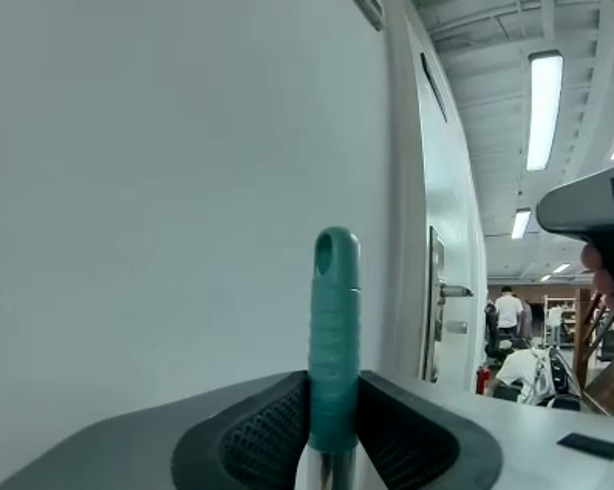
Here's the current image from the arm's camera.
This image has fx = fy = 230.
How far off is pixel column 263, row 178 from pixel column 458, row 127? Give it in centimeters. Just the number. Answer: 155.6
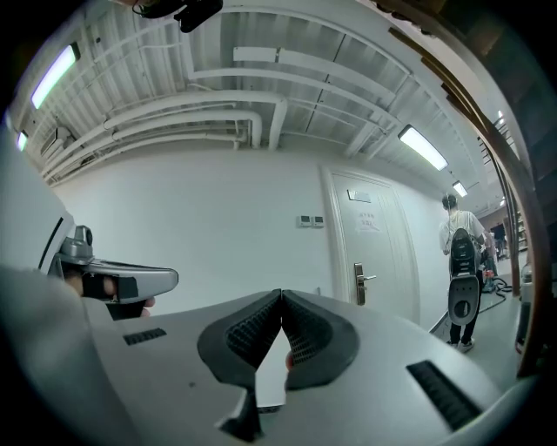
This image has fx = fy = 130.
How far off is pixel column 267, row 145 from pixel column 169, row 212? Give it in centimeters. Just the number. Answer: 107.1
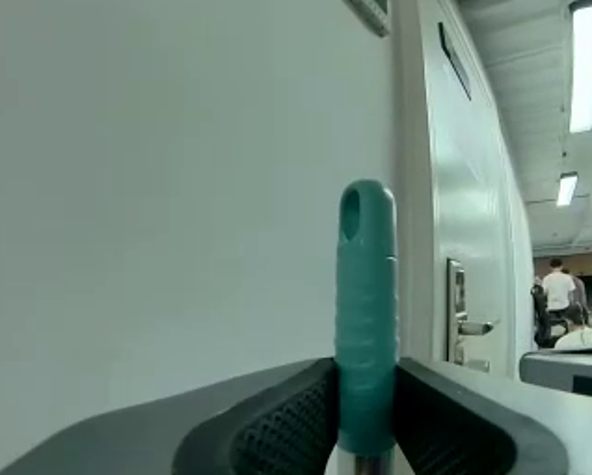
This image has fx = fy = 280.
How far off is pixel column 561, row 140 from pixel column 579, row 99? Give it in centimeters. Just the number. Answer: 149.5
